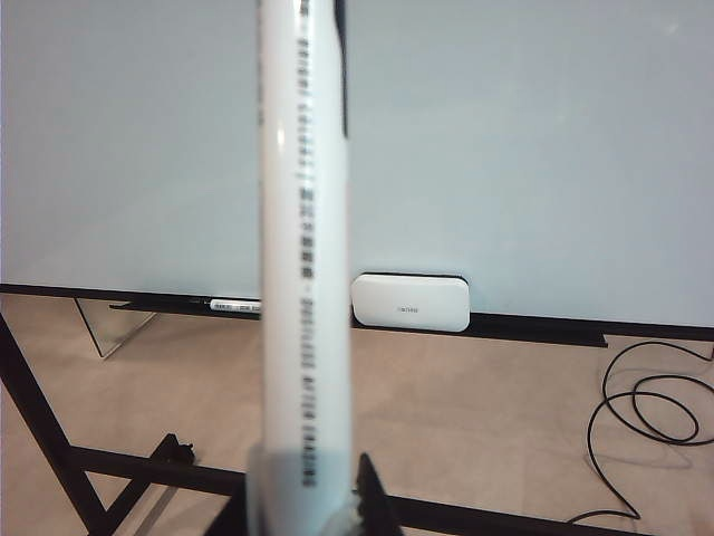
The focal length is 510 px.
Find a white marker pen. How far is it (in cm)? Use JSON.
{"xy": [304, 479], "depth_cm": 7.6}
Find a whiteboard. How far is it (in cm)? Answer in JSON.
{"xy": [531, 136], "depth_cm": 45.7}
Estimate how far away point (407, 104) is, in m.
0.473
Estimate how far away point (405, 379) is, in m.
1.510
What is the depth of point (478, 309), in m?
0.556
